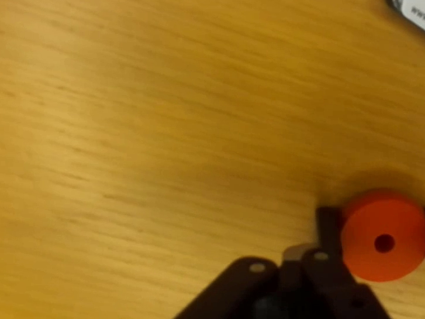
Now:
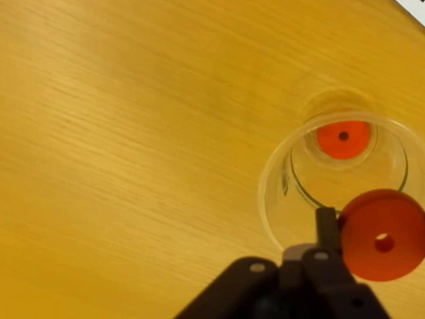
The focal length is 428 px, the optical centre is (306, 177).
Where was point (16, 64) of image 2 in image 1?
out of view
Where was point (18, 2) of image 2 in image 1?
[46, 270]
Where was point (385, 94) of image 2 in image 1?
out of view
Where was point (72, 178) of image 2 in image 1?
out of view
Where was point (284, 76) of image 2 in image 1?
out of view
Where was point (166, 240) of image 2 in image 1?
out of view
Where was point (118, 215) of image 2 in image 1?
out of view
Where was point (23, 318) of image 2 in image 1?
out of view
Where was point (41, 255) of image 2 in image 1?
out of view
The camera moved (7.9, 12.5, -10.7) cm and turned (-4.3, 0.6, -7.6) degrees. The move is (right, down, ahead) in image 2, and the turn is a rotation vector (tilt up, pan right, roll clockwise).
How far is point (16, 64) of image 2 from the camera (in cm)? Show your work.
In image 1: out of view, so can't triangulate
Depth ≈ 29.8 cm
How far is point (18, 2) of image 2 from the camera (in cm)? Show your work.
In image 1: (46, 270)
Lens distortion: small
Corrected for the turn = (46, 270) rotated by (4.3, -0.6, 7.6) degrees = (35, 202)
Parallax in y = 202 − 2 = 200 px
Pixels from centre = 202 − 177 = 25 px
Depth = (focal length × move down − pixels from centre × move ahead) ÷ parallax = (428 × 12.5 − 25 × (-10.7)) ÷ 200 = (5350 − (-267.5)) ÷ 200 = 5617.5 ÷ 200 = 28.1 cm
